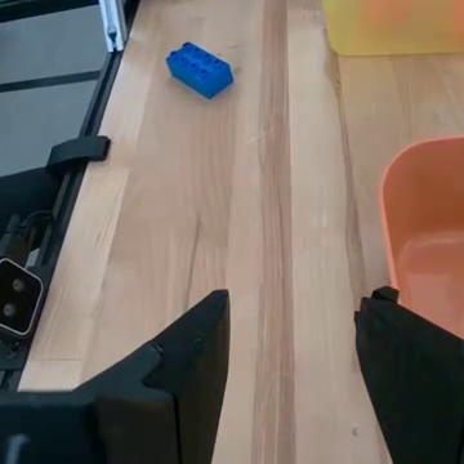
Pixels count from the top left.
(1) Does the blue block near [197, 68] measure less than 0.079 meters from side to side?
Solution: Yes
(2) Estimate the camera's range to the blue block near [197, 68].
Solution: The depth is 15.3 inches.
